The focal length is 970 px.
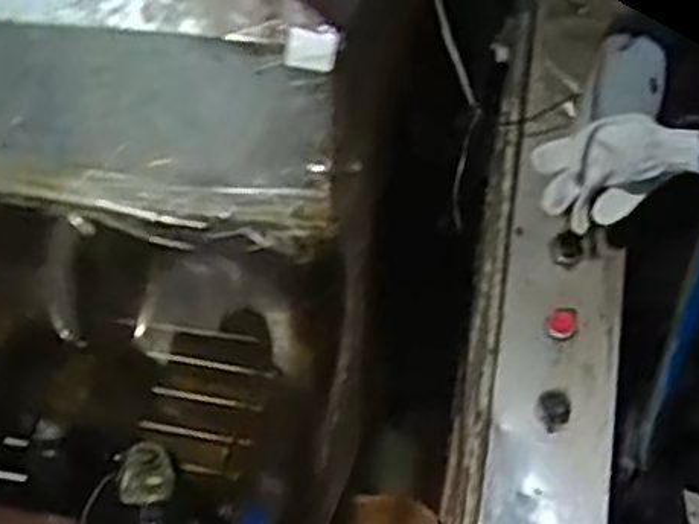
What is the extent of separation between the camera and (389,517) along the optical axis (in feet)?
4.712

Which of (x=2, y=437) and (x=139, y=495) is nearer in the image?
(x=139, y=495)

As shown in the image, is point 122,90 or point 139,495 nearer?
point 122,90

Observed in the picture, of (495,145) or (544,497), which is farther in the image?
(495,145)

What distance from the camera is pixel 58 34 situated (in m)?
0.639

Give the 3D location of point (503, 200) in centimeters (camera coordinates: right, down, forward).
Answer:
(18.7, -7.5, 118.6)

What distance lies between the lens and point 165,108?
2.215ft

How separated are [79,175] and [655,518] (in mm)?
836

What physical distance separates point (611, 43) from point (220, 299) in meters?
0.581

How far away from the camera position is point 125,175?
708 mm

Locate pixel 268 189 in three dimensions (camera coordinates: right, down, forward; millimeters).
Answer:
(-59, -53, 707)

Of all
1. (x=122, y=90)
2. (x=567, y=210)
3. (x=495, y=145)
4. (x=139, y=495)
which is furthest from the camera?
(x=495, y=145)

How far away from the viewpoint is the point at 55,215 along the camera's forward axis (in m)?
0.731

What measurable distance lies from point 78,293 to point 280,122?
0.846 feet

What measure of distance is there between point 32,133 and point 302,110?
20.3cm

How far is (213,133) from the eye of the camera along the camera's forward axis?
0.679 m

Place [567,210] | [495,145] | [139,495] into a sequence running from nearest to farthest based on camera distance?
[139,495] → [567,210] → [495,145]

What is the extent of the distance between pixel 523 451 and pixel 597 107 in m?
0.388

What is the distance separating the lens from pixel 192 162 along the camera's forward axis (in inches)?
27.59

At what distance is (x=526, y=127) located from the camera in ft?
3.698

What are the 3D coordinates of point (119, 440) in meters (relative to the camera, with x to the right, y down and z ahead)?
(-0.247, 0.193, 1.030)

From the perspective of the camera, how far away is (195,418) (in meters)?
1.115

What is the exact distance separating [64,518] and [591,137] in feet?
2.095
